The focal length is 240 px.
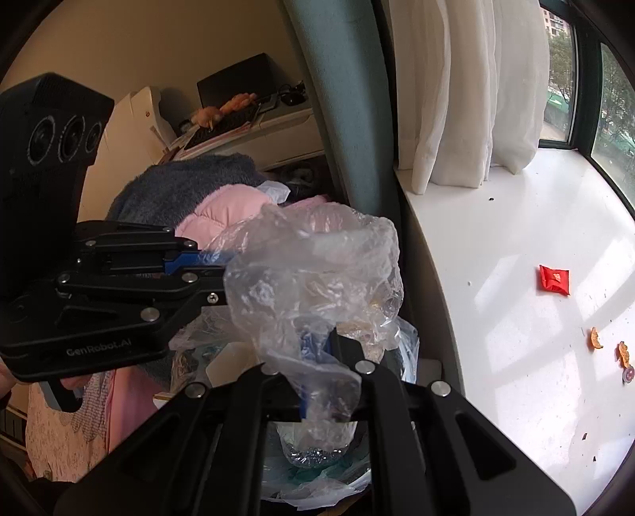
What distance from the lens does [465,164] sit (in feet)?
1.232

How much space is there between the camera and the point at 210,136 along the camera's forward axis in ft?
1.976

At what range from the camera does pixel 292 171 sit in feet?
2.045

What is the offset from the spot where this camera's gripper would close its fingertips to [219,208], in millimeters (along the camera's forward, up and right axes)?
(205, 119, -143)

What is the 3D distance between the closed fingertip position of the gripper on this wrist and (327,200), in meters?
0.480

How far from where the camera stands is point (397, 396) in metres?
0.064

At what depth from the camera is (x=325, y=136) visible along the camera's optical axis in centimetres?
47.5

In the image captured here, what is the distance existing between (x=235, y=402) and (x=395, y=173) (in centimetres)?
55.2

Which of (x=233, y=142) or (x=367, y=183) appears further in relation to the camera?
(x=233, y=142)

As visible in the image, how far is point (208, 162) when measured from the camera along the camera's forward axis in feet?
1.639

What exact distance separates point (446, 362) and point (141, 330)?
375mm

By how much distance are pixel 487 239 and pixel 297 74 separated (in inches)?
35.82

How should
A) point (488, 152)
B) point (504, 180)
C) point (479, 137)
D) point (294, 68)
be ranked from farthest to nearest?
1. point (294, 68)
2. point (504, 180)
3. point (488, 152)
4. point (479, 137)

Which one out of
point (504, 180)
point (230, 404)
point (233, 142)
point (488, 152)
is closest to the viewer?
point (230, 404)

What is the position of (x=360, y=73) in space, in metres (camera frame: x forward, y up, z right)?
(0.322, 0.332, 0.079)

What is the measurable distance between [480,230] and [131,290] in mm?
463

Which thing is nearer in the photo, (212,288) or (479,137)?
(212,288)

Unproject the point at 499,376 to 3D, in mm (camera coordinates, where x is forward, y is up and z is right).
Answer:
(222, -145, 238)

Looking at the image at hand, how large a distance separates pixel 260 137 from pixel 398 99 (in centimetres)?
38.0

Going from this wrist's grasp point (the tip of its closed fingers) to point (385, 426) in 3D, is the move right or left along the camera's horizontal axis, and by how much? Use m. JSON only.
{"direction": "right", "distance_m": 0.018}

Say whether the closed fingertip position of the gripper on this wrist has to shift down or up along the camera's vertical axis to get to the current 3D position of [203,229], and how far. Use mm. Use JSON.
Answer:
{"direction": "up", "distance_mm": 88}

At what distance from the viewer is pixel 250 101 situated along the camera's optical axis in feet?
2.170

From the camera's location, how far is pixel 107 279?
0.069 m

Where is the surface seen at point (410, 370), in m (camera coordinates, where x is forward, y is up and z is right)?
(0.188, -0.094, 0.084)

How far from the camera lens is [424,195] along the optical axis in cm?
44.2

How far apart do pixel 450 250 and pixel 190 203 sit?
0.428 meters

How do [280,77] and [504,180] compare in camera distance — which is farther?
[280,77]
